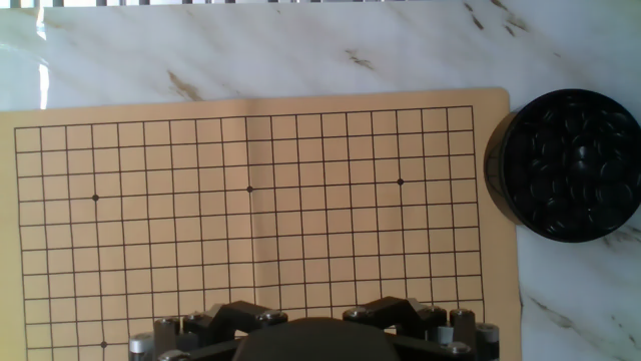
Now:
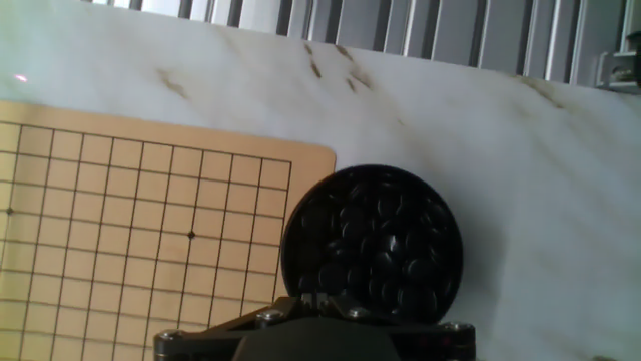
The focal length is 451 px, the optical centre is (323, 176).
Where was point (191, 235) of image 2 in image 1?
[400, 182]
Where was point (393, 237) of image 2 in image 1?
[582, 148]
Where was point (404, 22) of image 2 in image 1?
out of view
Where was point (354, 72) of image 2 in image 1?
[510, 19]
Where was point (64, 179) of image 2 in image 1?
[288, 155]
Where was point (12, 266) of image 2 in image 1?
[260, 233]
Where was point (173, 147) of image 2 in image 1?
[371, 112]
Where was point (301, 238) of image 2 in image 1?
[510, 162]
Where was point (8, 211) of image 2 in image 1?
[248, 189]
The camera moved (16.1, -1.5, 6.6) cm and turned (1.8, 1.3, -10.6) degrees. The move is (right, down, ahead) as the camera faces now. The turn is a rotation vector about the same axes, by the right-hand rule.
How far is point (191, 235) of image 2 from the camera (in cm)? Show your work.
Same point in image 1: (400, 182)
Lens distortion: small
Corrected for the turn = (400, 182) rotated by (-1.8, -1.3, 10.6) degrees = (386, 209)
Shift in x = 386 − 191 = 195 px
Pixels from centre = 386 − 323 = 63 px
Depth = (focal length × move right − pixels from centre × move ahead) ÷ shift = (451 × 16.1 − 63 × 6.6) ÷ 195 = (7261.1 − 415.8) ÷ 195 = 6845.3 ÷ 195 = 35.1 cm
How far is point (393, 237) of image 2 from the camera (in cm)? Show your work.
Same point in image 1: (582, 148)
Lens distortion: small
Corrected for the turn = (582, 148) rotated by (-1.8, -1.3, 10.6) degrees = (568, 209)
Shift in x = 568 − 393 = 175 px
Pixels from centre = 568 − 323 = 245 px
Depth = (focal length × move right − pixels from centre × move ahead) ÷ shift = (451 × 16.1 − 245 × 6.6) ÷ 175 = (7261.1 − 1617) ÷ 175 = 5644.1 ÷ 175 = 32.3 cm
